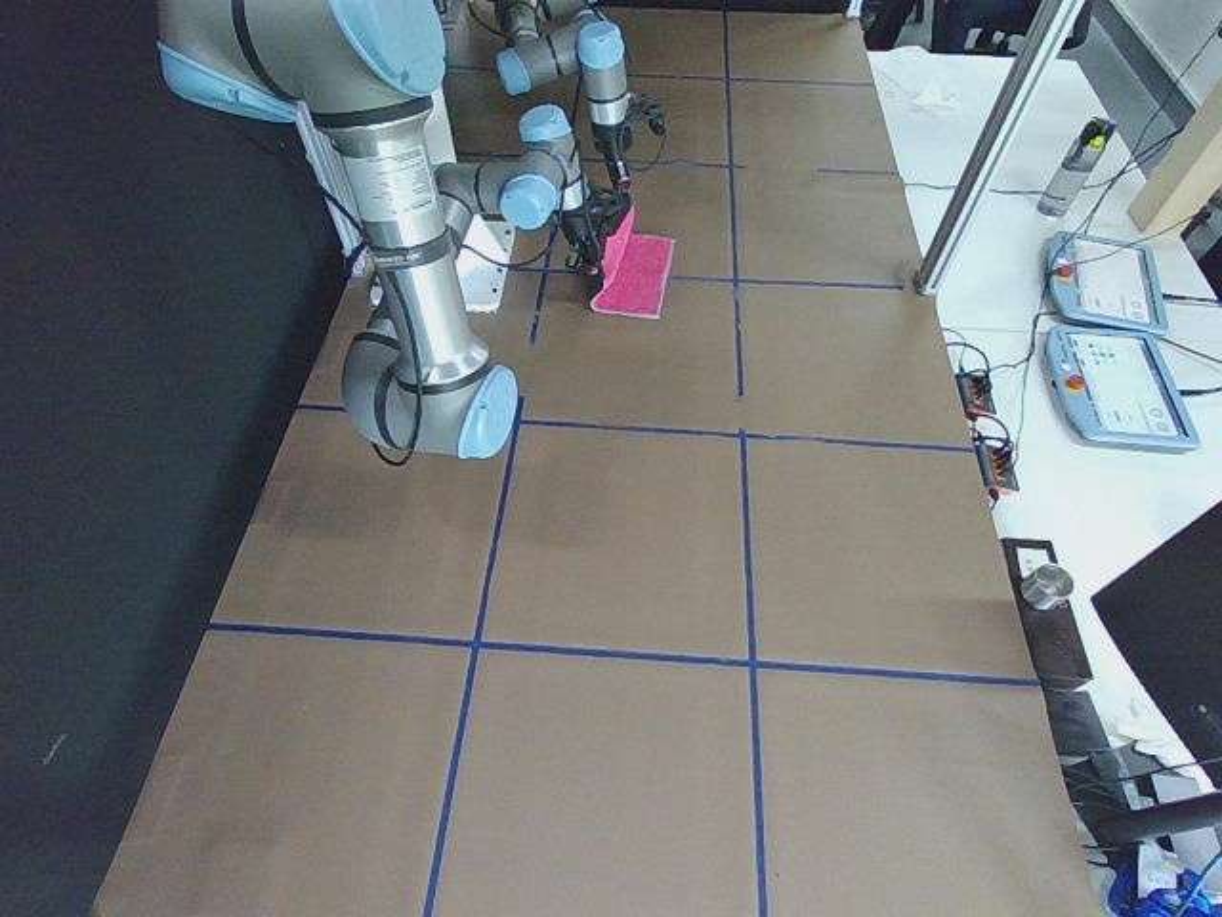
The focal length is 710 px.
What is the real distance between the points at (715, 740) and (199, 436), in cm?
91.5
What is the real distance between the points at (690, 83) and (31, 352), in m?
1.71
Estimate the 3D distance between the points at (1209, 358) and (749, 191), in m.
1.04
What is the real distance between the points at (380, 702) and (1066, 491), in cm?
123.4
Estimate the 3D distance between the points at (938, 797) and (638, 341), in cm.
88.8
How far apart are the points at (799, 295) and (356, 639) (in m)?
1.05
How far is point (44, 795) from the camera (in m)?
0.87
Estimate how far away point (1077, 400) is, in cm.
137.7
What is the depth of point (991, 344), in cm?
151.0
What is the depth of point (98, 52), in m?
0.82
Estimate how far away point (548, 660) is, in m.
1.01
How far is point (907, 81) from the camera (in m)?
2.14
